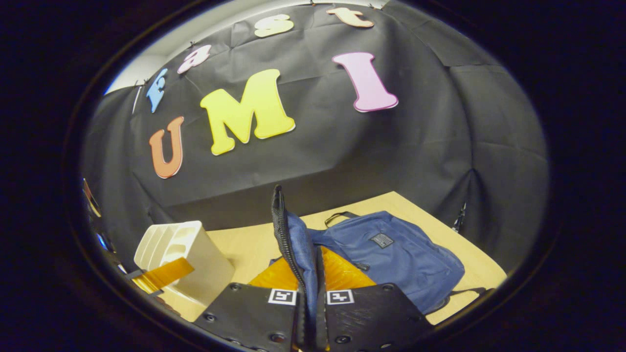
Which is farther out, the bookshelf near <195, 254> or point <424, 199>? Point <424, 199>
Which is farther out, point <426, 263> or point <335, 89>? Point <335, 89>
Which is farther out, point <299, 214> or point <273, 135>? Point <299, 214>
Estimate, in the real 3D scene, the distance from point <431, 119> to the bookshelf near <195, 254>. Around 85.4 cm
At what distance from the camera does point <431, 119> appear? Around 43.6 cm
